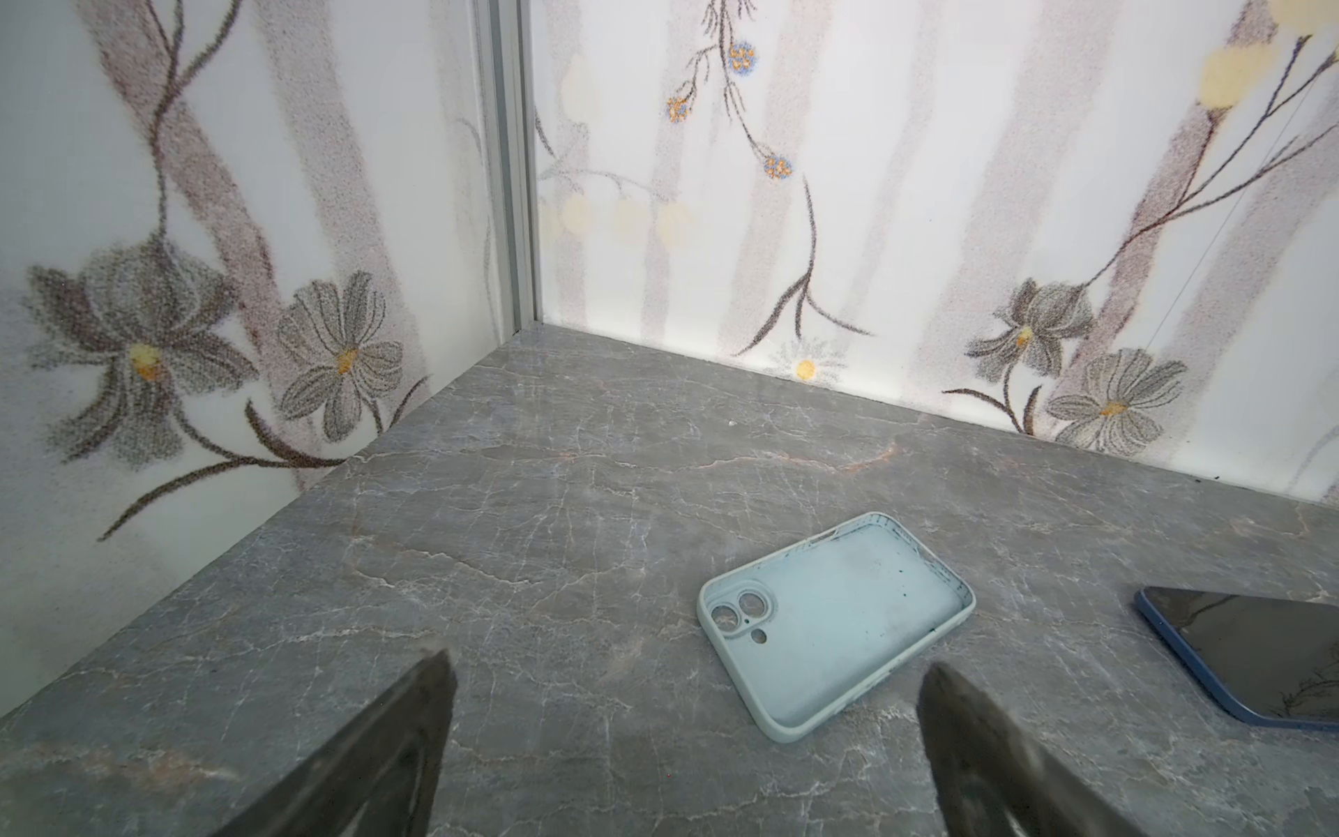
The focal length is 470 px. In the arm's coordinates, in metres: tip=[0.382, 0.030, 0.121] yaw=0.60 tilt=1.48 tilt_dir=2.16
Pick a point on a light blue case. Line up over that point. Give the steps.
Light blue case: pixel (834, 623)
Going straight down, the gripper lands: below the image
Gap right in the image ≈ 0.093 m
Gap up in the image ≈ 0.099 m
Image right, in the arm's axes = (cos(yaw), sin(yaw)) = (cos(0.60), sin(0.60)) = (0.825, 0.565)
Image up, in the arm's axes = (-sin(yaw), cos(yaw)) = (-0.565, 0.825)
Move = gap right × image right + gap up × image up = 0.093 × (0.825, 0.565) + 0.099 × (-0.565, 0.825) = (0.021, 0.134) m
Goal = tip + move = (0.382, 0.030) + (0.021, 0.134) = (0.403, 0.164) m
Length of the move = √(0.021² + 0.134²) = 0.136 m
Lined up before moving (within 0.02 m)? 0.136 ≥ 0.02, so no
